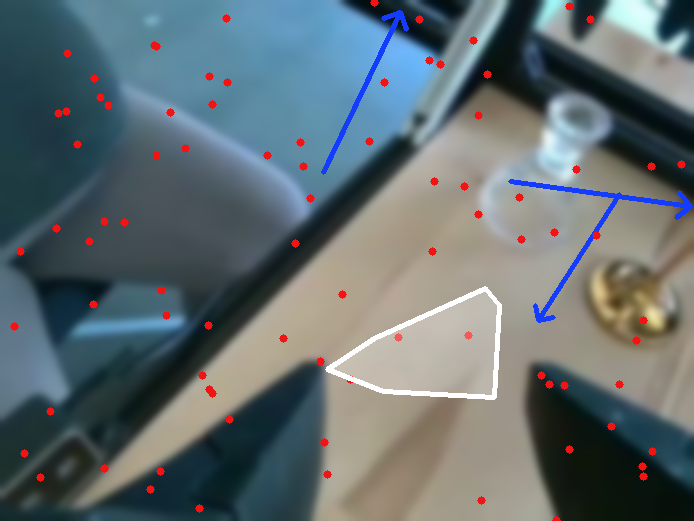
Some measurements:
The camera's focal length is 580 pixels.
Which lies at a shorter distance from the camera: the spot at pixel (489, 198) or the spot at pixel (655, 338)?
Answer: The spot at pixel (655, 338).
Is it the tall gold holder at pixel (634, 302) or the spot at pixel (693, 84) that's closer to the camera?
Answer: The tall gold holder at pixel (634, 302).
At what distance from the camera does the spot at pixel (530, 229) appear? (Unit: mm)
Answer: 406 millimetres.
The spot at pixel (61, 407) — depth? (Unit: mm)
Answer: 255 millimetres.
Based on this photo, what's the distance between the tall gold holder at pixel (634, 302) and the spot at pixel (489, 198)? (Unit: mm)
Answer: 122 millimetres.
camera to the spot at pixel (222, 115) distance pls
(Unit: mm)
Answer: 1597 millimetres.
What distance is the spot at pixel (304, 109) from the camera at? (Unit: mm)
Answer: 1643 millimetres.
